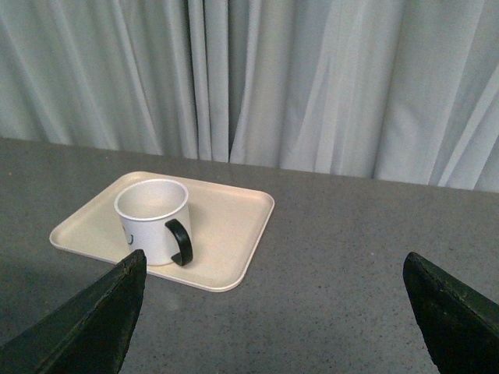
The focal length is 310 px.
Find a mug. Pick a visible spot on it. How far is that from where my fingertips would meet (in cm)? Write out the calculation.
Where the fingertips would meet: at (274, 260), depth ~ 10.0 cm
Mug: at (151, 206), depth ~ 45.8 cm
Forward = object depth - fingertip depth = 45.8 - 10.0 = 35.8 cm
Right of the fingertips ~ -15.3 cm
Down from the fingertips ~ 0.1 cm
Straight-line distance = sqrt(forward**2 + right**2 + down**2) = sqrt(35.8**2 + (-15.3)**2 + 0.1**2) = 38.9 cm
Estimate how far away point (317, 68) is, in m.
0.498
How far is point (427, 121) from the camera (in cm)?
50.3
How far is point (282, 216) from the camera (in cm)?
51.3
